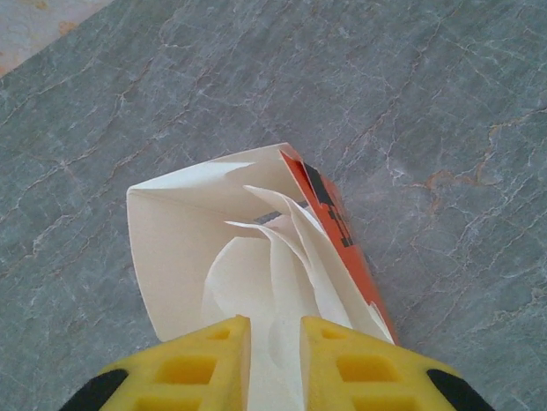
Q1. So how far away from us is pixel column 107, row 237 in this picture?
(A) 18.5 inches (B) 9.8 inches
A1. B

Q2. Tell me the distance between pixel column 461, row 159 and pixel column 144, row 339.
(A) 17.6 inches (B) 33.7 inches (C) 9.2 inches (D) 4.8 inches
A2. C

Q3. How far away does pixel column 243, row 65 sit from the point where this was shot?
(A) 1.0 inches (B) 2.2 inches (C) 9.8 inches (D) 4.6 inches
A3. C

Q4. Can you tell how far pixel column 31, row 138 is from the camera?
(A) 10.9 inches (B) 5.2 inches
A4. A

